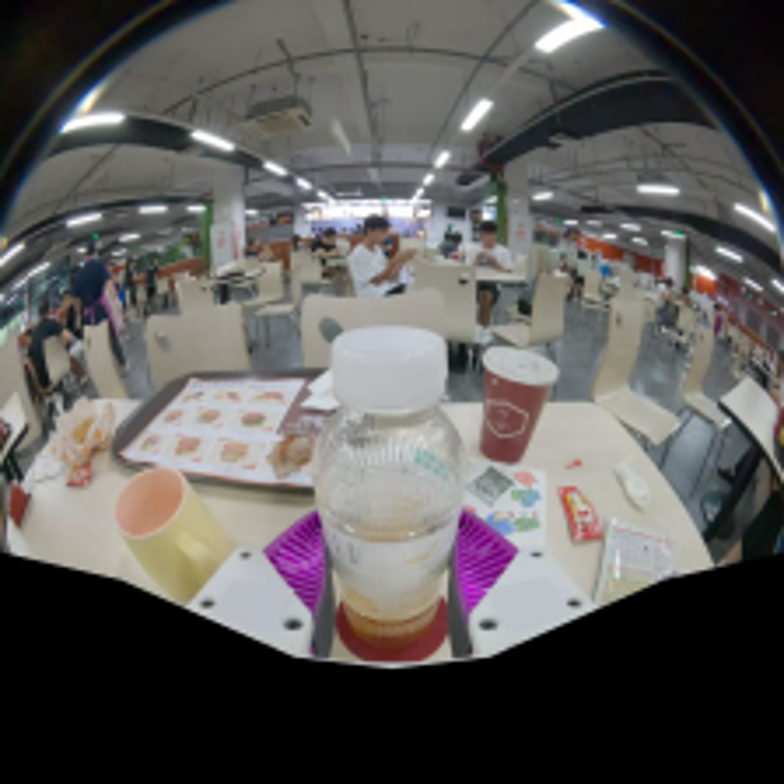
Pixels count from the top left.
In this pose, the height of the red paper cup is 5 inches.
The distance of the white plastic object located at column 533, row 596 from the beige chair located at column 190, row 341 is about 34 inches.
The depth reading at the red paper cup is 12 inches.
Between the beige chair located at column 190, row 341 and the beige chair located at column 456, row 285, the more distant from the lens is the beige chair located at column 456, row 285.
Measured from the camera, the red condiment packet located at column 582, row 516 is 11 inches away.
